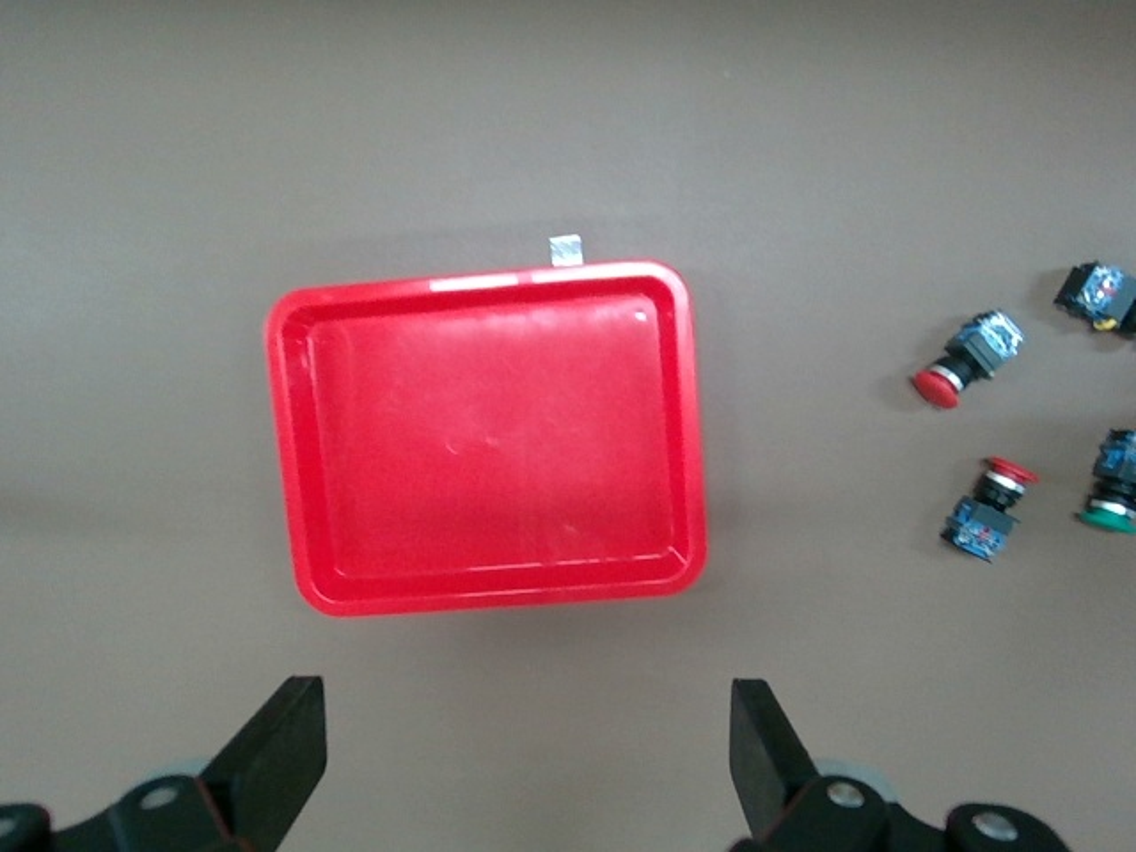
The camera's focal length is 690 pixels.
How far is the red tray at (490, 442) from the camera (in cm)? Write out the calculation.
Real size ≈ 33.1 cm
Opposite edges: (281, 458), (699, 423)
Size in the image = √((699 − 281)² + (458 − 423)²) = 419 px
Depth = focal length × real size ÷ size in the image = 690 × 33.1 ÷ 419 = 54.5 cm
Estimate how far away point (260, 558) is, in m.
0.59
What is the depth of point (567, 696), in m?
0.59
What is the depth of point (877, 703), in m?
0.58
